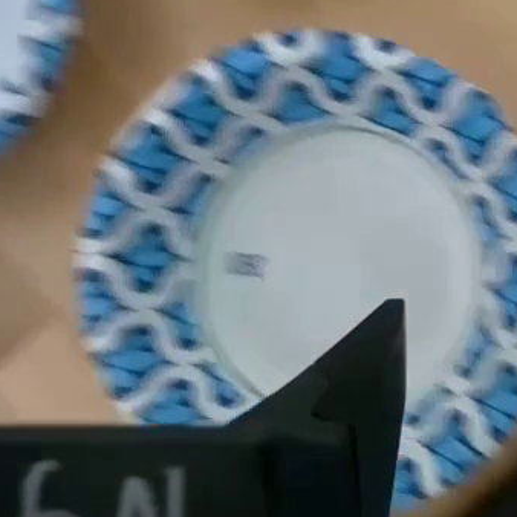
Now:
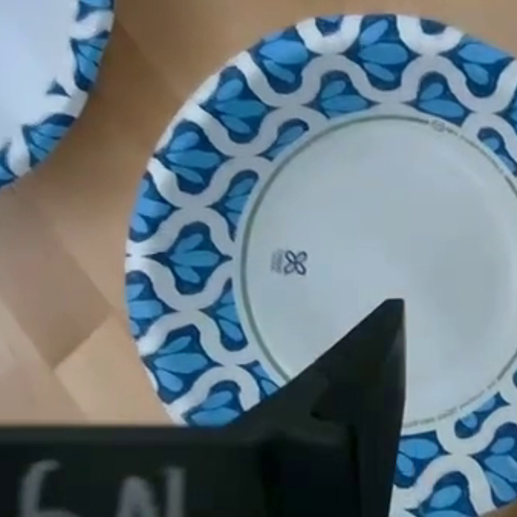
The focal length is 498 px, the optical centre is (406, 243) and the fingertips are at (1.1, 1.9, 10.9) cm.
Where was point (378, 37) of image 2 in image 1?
[334, 52]
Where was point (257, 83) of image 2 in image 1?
[218, 89]
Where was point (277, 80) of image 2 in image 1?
[237, 87]
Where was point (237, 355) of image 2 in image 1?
[191, 354]
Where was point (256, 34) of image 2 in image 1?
[214, 45]
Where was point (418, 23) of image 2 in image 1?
[371, 41]
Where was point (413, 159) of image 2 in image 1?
[367, 168]
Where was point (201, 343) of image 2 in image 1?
[154, 342]
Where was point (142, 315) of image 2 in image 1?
[95, 312]
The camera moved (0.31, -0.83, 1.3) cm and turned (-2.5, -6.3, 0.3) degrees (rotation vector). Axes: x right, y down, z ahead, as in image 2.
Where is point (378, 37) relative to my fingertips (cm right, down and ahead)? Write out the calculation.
Match in image 1: (334, 52)
Lens distortion: small
With the camera's turn undone = (334, 52) rotated by (2.5, 6.3, -0.3) degrees = (387, 29)
Shift in x = 387 - 378 = 9 px, too small to triangulate
Depth by eye ≈ 16.7 cm
Right of the camera = (x - centre x) · depth / focal length = (378 - 406) · 16.7 / 498 = -0.9 cm
Down from the camera = (y - centre y) · depth / focal length = (37 - 243) · 16.7 / 498 = -6.9 cm
From the fingertips = (right, down, depth) - fingertips = (-0.9, -6.9, 16.7) - (1.1, 1.9, 10.9) = (-2.0, -8.8, 5.8) cm
Between the fingers? no
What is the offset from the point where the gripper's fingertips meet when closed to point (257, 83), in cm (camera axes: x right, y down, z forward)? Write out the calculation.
Match in image 1: (218, 89)
Lens distortion: small
With the camera's turn undone = (218, 89) rotated by (2.5, 6.3, -0.3) degrees = (275, 71)
Shift in x = 275 - 257 = 18 px
Pixels from centre = 275 - 406 = -131 px
Depth = (focal length · move right - pixels from centre · move ahead) / shift = (498 · 0.31 - (-131) · 1.3) / 18 = (154.38 - (-170.3)) / 18 = 324.68 / 18 = 18.0 cm
Right of the camera = (x - centre x) · depth / focal length = (257 - 406) · 18.0 / 498 = -5.4 cm
Down from the camera = (y - centre y) · depth / focal length = (83 - 243) · 18.0 / 498 = -5.8 cm
From the fingertips = (right, down, depth) - fingertips = (-5.4, -5.8, 18.0) - (1.1, 1.9, 10.9) = (-6.5, -7.7, 7.1) cm
Between the fingers? no
